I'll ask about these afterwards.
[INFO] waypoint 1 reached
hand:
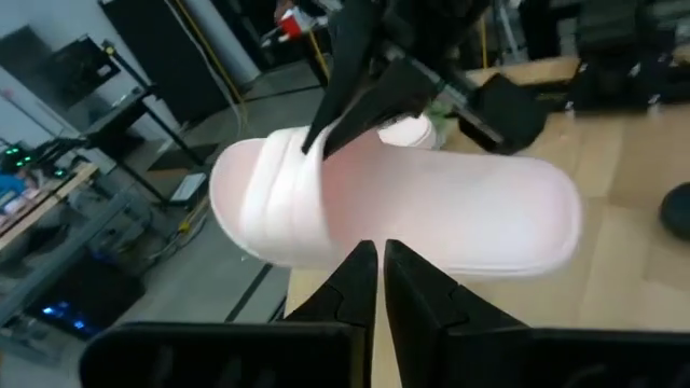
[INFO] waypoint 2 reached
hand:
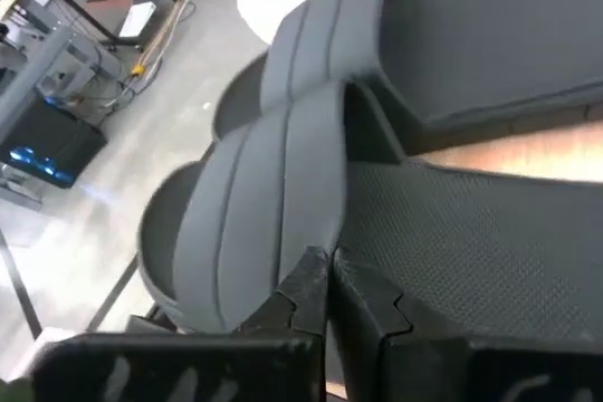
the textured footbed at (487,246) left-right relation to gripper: right
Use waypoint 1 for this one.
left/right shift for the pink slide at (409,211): right: 2.8 cm
